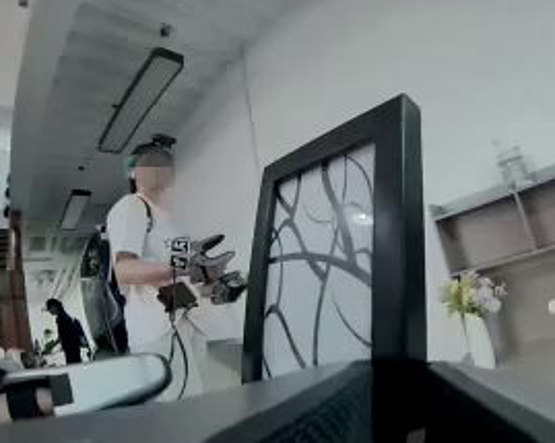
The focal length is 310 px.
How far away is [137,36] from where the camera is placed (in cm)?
197.3

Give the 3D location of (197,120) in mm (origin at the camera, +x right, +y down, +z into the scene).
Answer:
(-698, -826, 2674)

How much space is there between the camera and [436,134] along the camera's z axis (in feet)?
3.645

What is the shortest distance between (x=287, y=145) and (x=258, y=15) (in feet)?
3.217

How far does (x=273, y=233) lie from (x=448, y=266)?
1.003 m

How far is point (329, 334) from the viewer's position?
0.129 m

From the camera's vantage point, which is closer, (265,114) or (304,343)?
(304,343)

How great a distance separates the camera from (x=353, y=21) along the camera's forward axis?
1.460m

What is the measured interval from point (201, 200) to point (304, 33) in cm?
141.8

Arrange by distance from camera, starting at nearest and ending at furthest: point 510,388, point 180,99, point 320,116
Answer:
1. point 510,388
2. point 320,116
3. point 180,99

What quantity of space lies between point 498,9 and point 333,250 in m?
1.422

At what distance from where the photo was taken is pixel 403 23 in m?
1.234

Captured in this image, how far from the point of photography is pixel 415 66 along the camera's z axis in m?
1.184

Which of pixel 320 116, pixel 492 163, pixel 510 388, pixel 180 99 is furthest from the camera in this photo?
pixel 180 99

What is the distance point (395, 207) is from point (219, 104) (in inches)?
98.42

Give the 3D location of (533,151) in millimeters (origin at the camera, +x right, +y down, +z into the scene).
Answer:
(867, -256, 819)

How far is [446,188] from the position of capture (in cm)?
107.9

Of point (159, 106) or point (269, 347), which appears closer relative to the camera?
point (269, 347)

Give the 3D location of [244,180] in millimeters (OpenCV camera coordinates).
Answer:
(-217, -263, 2091)

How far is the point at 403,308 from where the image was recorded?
10.5 centimetres

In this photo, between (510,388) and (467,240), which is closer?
(510,388)

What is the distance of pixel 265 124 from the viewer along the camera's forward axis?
1.953m

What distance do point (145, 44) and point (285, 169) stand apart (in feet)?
7.932
